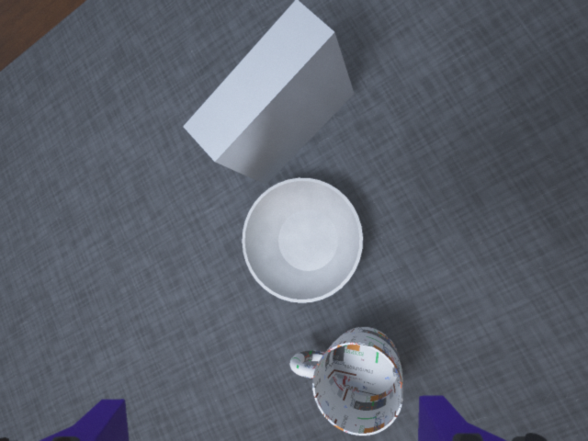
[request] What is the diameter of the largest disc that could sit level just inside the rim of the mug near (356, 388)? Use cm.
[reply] approx. 7.0 cm
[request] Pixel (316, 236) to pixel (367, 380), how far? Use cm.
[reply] approx. 15.2 cm
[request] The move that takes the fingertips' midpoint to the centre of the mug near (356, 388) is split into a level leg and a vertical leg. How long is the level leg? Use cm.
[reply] approx. 6.0 cm
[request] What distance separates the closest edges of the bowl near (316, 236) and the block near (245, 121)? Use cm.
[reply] approx. 1.8 cm
